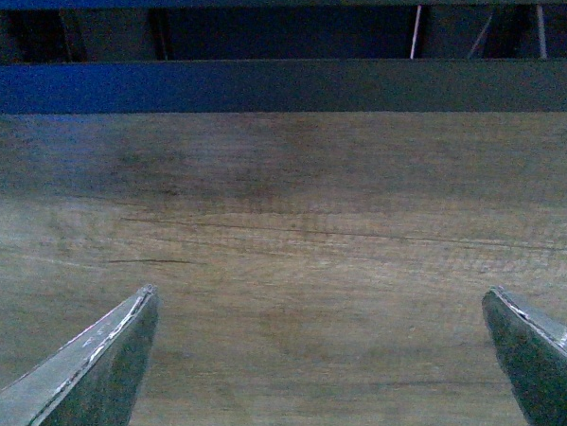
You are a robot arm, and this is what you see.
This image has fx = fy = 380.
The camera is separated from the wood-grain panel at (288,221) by 0.230 m.
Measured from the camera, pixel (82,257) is 0.250 m away.
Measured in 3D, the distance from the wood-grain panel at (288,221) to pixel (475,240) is 0.117 m.
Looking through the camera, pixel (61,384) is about 0.065 m away.
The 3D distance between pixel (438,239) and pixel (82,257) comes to 0.230 m.
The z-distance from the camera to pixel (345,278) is 0.249 m.
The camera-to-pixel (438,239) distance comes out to 0.232 m.
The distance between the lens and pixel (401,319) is 0.265 m.
